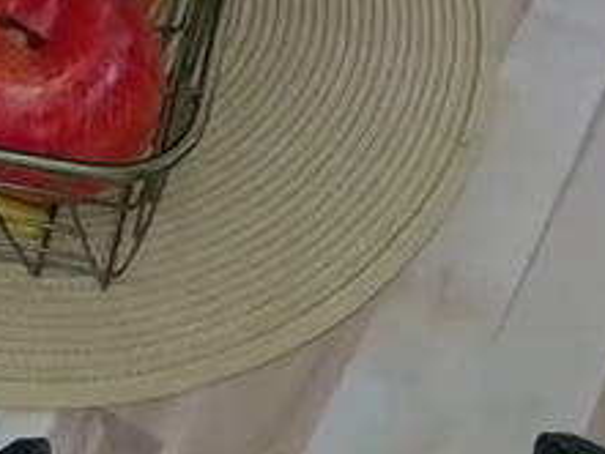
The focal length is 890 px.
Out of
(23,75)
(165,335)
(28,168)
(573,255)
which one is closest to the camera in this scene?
(28,168)

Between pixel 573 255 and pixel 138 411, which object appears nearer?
pixel 138 411

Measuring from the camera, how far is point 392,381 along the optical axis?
1.071ft

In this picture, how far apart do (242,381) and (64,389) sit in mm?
64

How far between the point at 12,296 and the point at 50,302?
1.4cm

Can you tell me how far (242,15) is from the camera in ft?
1.274

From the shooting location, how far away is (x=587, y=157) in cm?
38.5

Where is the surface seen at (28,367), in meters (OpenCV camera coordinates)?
(-0.098, 0.050, 0.305)

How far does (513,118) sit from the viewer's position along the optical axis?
1.271 ft

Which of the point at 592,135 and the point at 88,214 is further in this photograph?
the point at 592,135

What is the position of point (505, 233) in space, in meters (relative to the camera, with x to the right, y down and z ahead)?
(0.079, 0.004, 0.362)

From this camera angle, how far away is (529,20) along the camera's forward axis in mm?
413

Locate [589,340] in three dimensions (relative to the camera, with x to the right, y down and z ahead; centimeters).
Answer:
(10.8, 4.4, 34.7)

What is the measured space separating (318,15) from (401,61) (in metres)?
0.041

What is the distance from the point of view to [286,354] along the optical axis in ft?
1.063

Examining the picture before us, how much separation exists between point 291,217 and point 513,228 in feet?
0.292

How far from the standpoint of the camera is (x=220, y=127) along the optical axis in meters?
0.362

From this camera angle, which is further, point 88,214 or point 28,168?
point 88,214

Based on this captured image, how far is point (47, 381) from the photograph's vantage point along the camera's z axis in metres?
0.304

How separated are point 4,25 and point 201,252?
0.107 metres

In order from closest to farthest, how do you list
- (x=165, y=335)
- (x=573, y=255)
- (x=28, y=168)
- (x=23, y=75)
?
(x=28, y=168)
(x=23, y=75)
(x=165, y=335)
(x=573, y=255)

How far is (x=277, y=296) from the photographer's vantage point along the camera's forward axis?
333 mm

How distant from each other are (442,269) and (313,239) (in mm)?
51
